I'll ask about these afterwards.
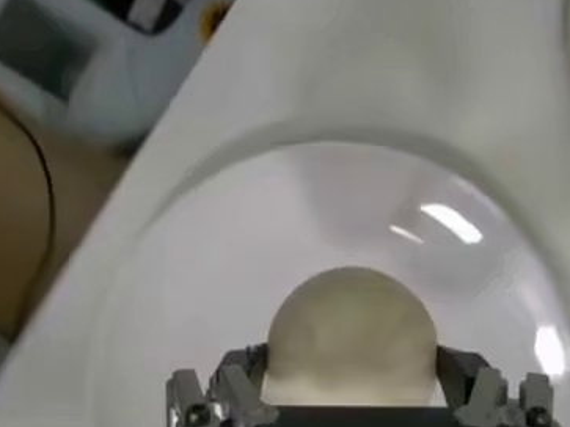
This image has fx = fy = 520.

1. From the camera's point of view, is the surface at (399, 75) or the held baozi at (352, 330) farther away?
the surface at (399, 75)
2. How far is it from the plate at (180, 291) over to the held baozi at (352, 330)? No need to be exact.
0.17 meters
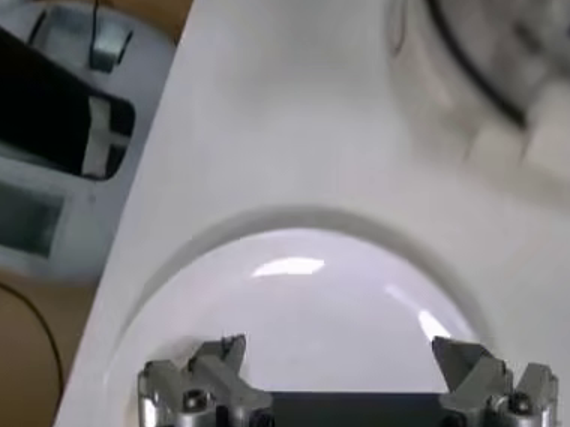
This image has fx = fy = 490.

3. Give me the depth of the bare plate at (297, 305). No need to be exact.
0.41 meters
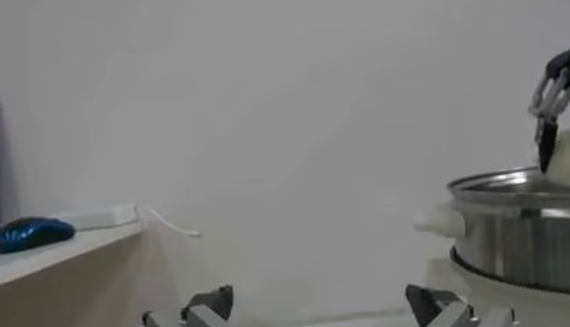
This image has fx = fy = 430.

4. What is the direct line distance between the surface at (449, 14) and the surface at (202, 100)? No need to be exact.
0.40 meters
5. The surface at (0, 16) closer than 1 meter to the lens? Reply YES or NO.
YES
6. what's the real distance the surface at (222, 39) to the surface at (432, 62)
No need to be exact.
0.33 meters
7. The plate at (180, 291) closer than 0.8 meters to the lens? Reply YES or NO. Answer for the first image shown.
YES
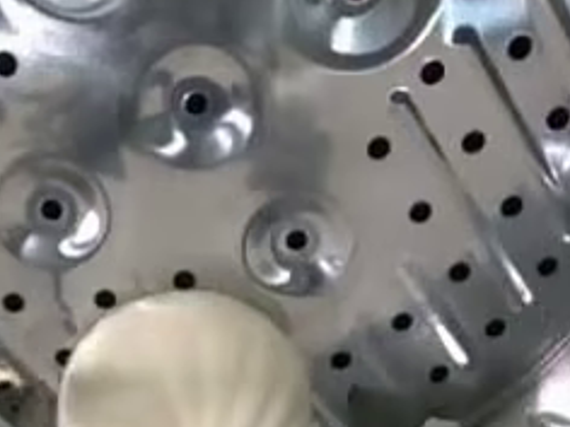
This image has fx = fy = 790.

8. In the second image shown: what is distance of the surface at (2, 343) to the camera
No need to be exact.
1.18 meters
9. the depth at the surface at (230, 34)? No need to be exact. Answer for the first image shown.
0.37 meters
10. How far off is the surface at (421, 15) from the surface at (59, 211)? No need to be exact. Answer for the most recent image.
0.11 meters
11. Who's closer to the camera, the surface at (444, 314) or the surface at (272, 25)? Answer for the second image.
the surface at (444, 314)
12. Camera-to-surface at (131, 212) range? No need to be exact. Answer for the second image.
0.44 meters
